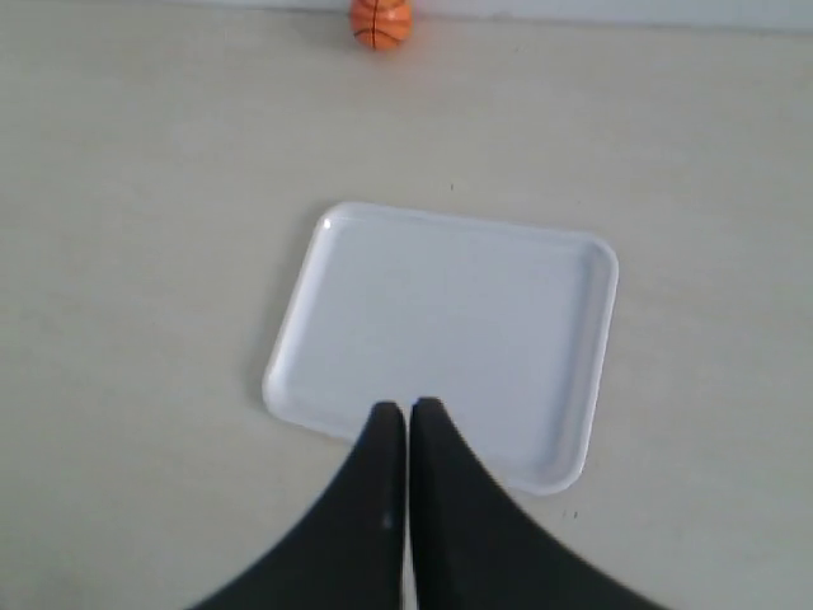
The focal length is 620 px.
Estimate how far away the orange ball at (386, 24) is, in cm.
59.9
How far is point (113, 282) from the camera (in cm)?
63.1
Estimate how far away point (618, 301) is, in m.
0.483
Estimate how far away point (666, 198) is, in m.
0.502
